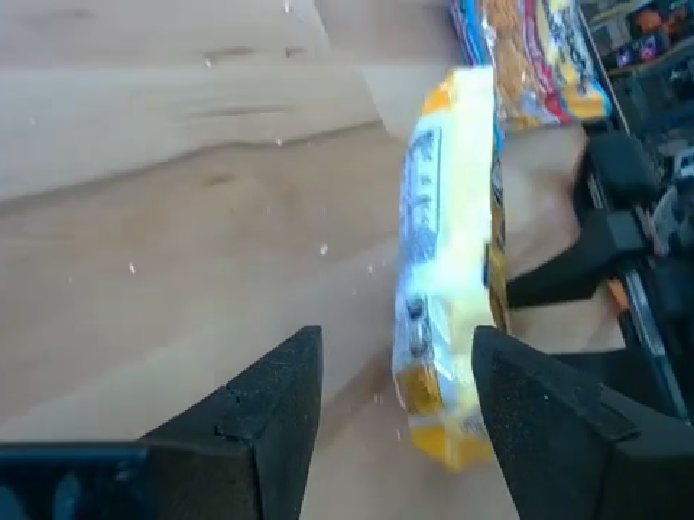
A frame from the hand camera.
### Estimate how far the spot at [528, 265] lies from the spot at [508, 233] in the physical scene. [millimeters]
~27 millimeters

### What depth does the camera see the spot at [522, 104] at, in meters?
~0.305 meters

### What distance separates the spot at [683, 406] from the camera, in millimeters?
~186 millimeters

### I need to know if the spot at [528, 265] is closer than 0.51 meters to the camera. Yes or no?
Yes

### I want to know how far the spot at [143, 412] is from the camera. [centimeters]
~12.9 centimeters

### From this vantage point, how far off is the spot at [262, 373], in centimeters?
~8.0 centimeters

